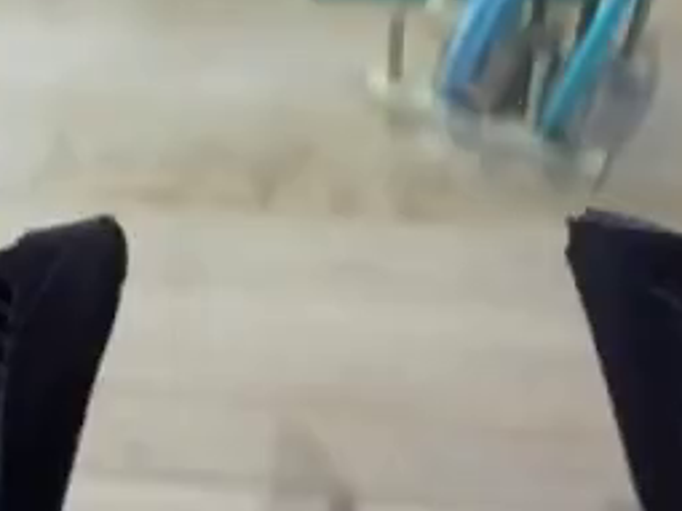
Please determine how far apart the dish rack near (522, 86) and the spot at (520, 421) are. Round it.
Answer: approx 0.18 metres
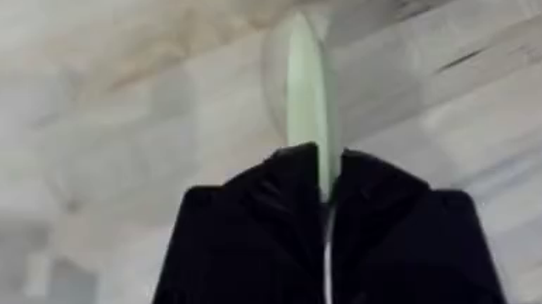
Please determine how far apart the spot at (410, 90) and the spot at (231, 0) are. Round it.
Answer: approx 0.20 metres
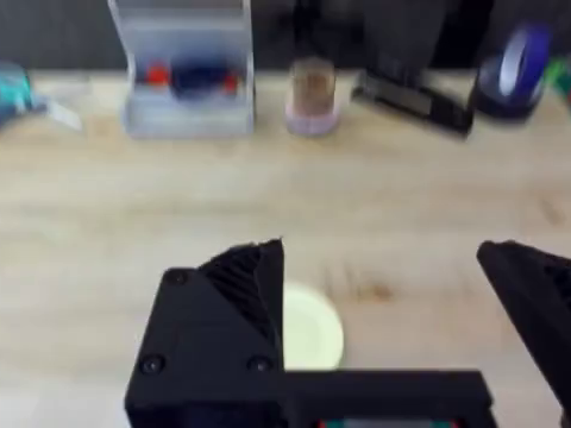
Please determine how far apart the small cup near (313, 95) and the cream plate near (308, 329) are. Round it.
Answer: approx 0.31 metres
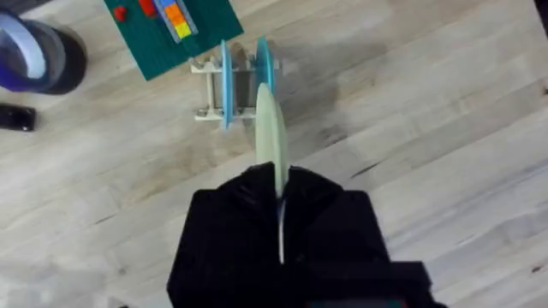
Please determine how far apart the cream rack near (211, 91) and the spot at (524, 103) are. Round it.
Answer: approx 0.49 metres
